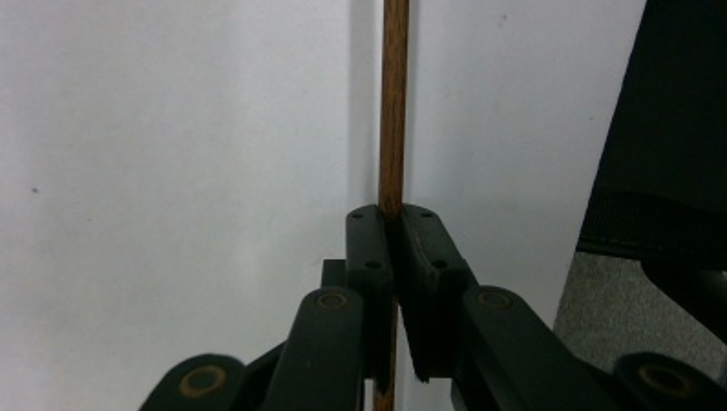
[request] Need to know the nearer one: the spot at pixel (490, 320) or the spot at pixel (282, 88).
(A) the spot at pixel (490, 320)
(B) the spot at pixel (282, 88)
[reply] A
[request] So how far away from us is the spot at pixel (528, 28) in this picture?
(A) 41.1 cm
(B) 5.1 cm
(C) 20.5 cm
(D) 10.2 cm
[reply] D
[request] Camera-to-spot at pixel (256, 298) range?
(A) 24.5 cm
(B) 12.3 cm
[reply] B
